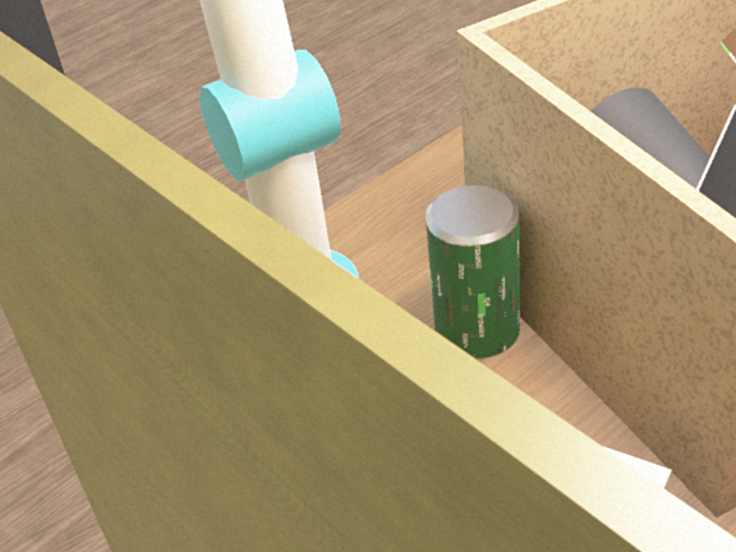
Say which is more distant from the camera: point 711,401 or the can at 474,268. can at 474,268
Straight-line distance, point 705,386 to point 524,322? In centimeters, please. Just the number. 21.7
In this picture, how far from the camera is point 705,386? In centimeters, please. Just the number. 65.8
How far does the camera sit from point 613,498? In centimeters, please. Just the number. 30.1
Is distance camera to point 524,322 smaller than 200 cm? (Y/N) Y
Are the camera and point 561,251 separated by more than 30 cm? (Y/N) Y
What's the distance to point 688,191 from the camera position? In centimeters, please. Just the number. 61.1
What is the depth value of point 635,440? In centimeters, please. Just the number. 76.1
